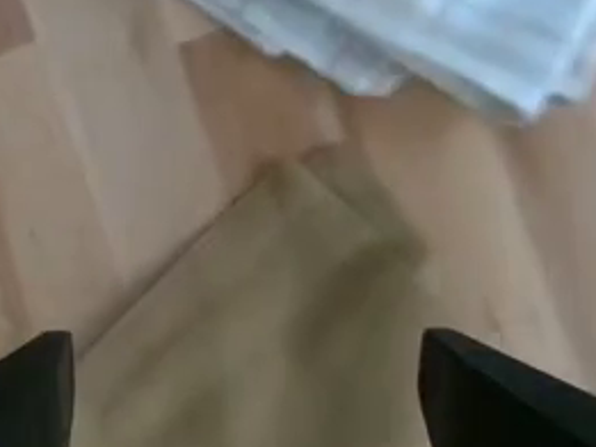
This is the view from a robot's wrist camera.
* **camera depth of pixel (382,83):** 9.9 inches
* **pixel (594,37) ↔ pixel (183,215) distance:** 5.6 inches
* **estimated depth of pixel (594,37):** 9.8 inches
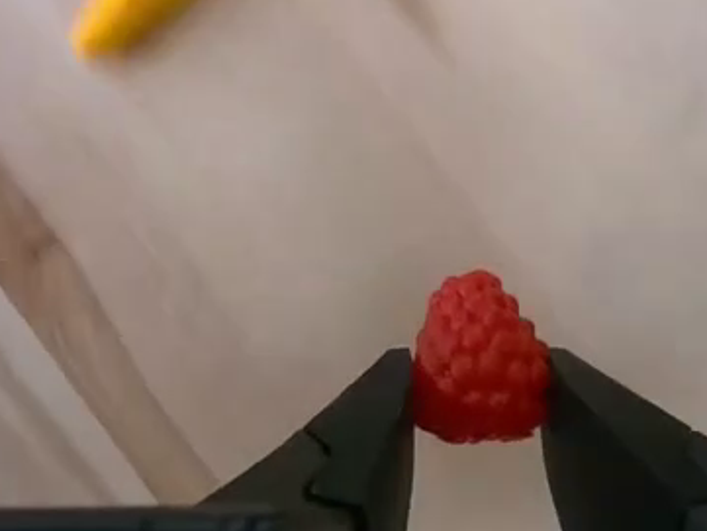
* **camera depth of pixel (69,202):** 5.7 inches
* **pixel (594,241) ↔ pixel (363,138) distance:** 2.2 inches
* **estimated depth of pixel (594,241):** 5.3 inches
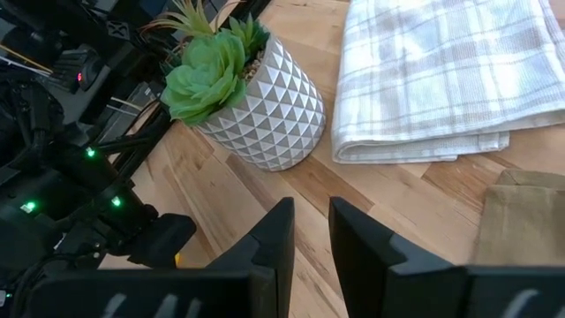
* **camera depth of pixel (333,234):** 3.9 inches
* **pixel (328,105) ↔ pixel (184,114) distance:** 7.2 inches
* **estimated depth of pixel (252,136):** 11.7 inches
